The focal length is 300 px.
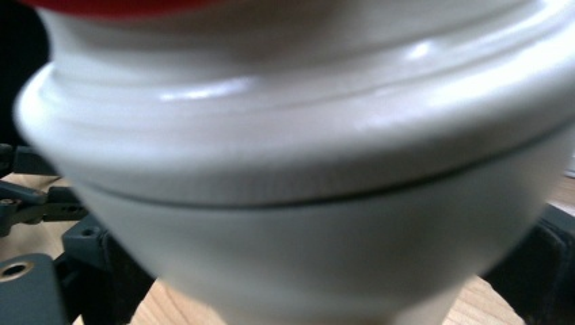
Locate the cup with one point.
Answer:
(305, 203)

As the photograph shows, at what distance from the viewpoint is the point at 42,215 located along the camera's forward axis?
0.193 meters

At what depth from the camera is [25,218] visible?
7.29 inches

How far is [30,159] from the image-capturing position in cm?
25.7

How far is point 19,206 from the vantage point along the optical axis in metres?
0.182
